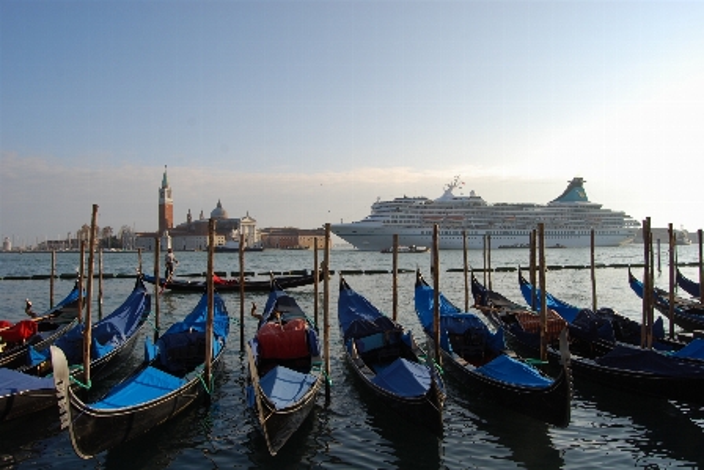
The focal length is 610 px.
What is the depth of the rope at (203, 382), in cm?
741.0
